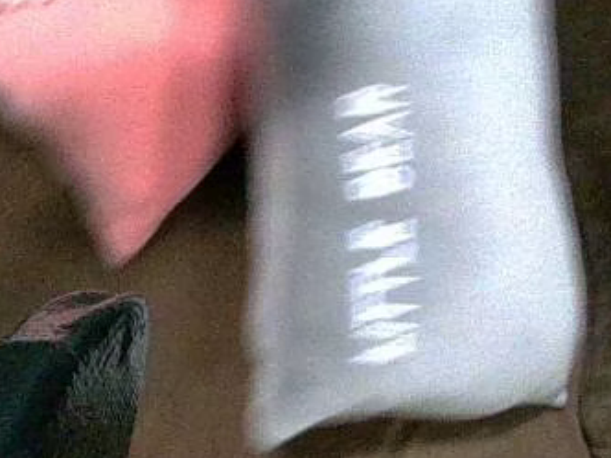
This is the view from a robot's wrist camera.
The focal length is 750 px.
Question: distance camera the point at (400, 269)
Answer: 35.7 cm

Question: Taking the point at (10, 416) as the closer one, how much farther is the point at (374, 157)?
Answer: 30.2 cm

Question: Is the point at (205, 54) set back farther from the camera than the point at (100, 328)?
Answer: Yes

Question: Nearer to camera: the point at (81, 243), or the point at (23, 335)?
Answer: The point at (23, 335)

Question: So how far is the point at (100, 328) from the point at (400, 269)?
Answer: 28.2 cm

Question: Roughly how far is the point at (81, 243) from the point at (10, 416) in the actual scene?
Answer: 47.1 cm

